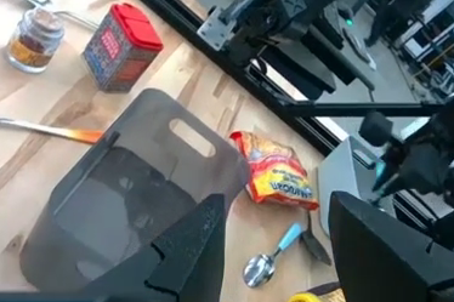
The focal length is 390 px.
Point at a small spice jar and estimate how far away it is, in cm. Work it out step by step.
Position in the image: (37, 38)
Edges: (20, 70), (49, 12)
Apparent size = √((49 − 20)² + (70 − 12)²) = 65 px
True size ≈ 6.5 cm
Depth = focal length × true size / apparent size = 390 × 6.5 / 65 = 39.0 cm
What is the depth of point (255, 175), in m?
0.520
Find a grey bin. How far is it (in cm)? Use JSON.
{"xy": [138, 182], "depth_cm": 40.8}
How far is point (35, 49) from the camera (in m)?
0.385
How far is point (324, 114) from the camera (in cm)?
73.9
